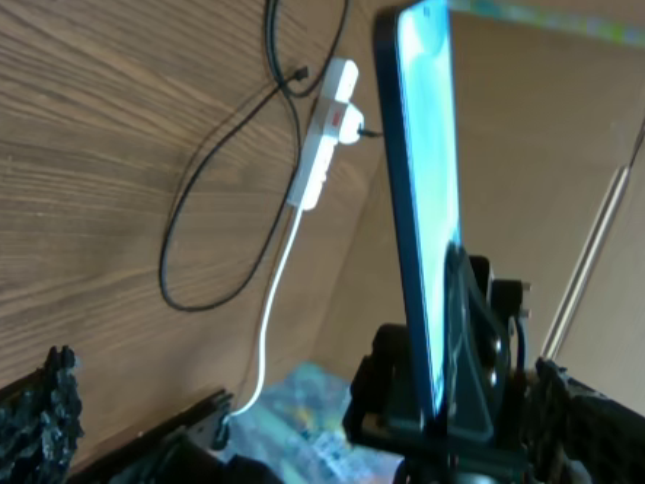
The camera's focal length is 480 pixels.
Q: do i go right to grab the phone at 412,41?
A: Yes
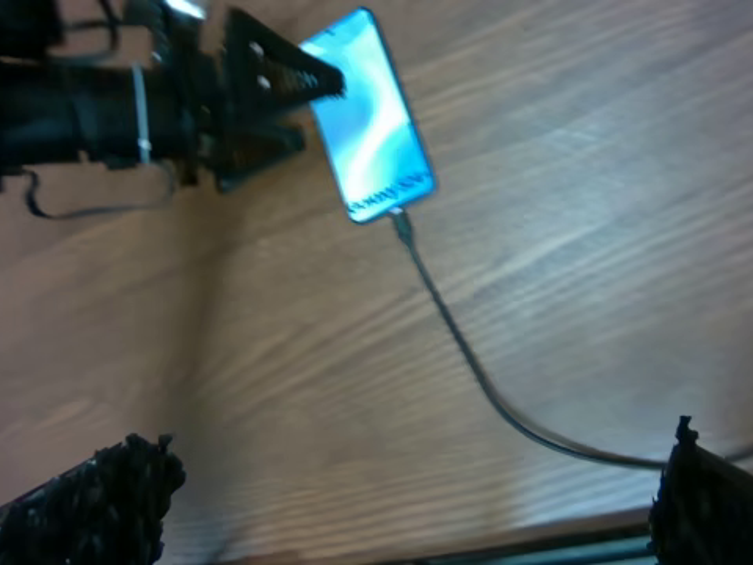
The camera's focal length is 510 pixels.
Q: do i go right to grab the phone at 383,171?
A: No
